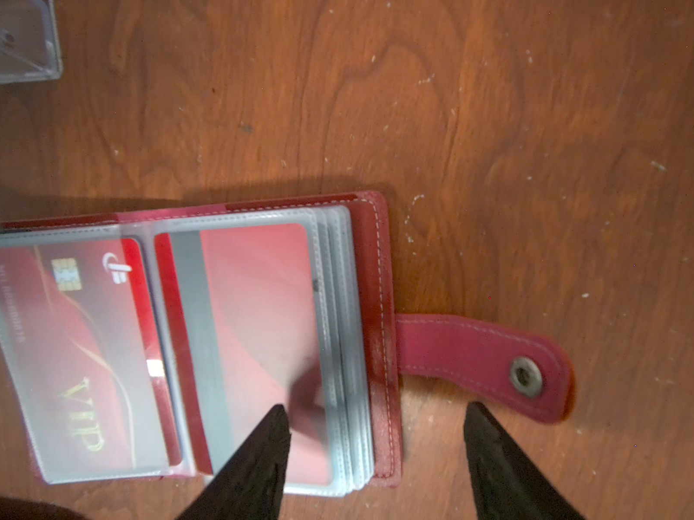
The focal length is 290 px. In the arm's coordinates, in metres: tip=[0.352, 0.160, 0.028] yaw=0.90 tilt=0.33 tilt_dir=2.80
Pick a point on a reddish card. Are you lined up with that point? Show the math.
Reddish card: at (77, 327)
Spot straight below the gripper: (375, 406)
Gap right in the picture ≈ -0.108 m
Gap up in the picture ≈ 0.023 m
Picture right, in the arm's axes = (cos(yaw), sin(yaw)) = (cos(0.90), sin(0.90)) = (0.622, 0.783)
Picture up, in the arm's axes = (-sin(yaw), cos(yaw)) = (-0.783, 0.622)
Move = gap right · picture right + gap up · picture up = -0.108 · (0.622, 0.783) + 0.023 · (-0.783, 0.622) = (-0.085, -0.070) m
Target = tip + move = (0.352, 0.160) + (-0.085, -0.070) = (0.267, 0.090) m
Distance to move = √((-0.085)² + (-0.070)²) = 0.110 m
Lined up (within 0.02 m)? 0.110 ≥ 0.02, so no
